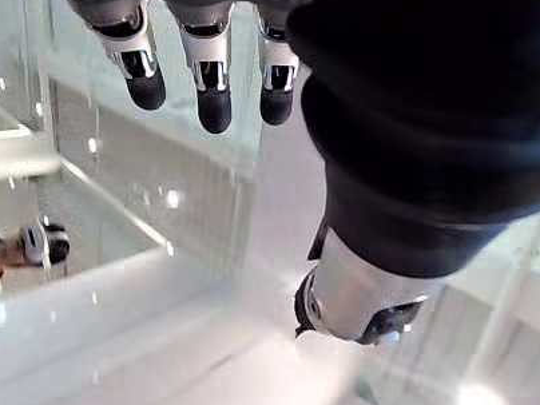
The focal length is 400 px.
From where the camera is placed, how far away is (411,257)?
0.15 metres

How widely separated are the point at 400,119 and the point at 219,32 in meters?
0.13

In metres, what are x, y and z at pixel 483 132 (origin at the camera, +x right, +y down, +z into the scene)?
(0.032, -0.011, 0.061)

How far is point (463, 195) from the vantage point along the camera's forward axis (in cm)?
8.7

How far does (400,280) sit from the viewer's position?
183mm

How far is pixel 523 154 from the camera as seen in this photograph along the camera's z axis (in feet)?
0.22

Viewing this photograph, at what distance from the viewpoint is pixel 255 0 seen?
105 millimetres

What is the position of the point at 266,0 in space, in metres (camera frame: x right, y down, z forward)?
(-0.001, -0.054, 0.104)

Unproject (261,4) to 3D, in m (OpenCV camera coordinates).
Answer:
(-0.002, -0.057, 0.111)

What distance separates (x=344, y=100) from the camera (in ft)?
0.29

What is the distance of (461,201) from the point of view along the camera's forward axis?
90 mm

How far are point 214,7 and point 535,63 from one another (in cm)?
14.5

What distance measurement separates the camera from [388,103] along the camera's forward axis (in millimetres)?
77

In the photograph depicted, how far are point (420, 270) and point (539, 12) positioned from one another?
0.12 meters

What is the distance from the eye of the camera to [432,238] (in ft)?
0.44
